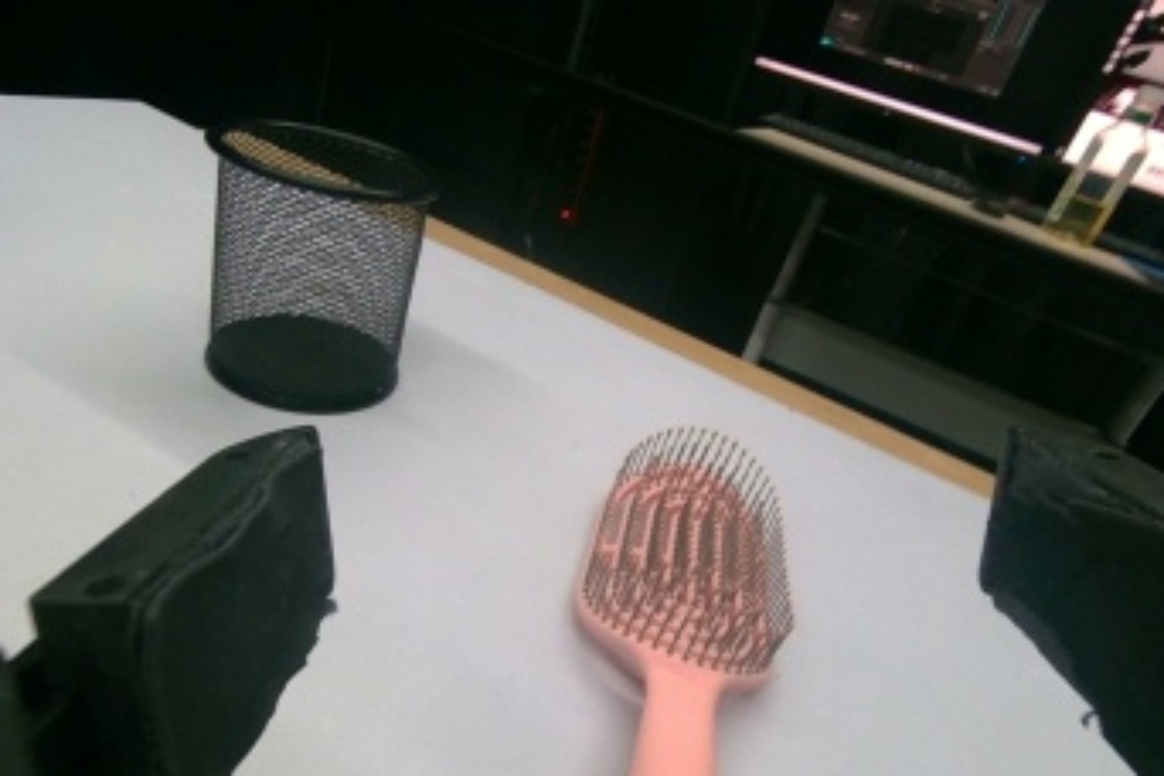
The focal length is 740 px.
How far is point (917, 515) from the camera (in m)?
0.386
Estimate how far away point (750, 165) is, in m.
1.127
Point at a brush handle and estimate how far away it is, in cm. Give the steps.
Location: (672, 767)
Edges: (639, 738), (711, 740)
Apparent span = sqrt((711 - 639)^2 + (740 - 738)^2) = 72 px
Actual span: about 1.9 cm
Distance = focal length * actual span / apparent span = 740 * 1.9 / 72 = 19.5 cm
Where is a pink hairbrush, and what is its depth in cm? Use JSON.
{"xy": [682, 597], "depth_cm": 25.1}
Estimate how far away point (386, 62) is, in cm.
168.8
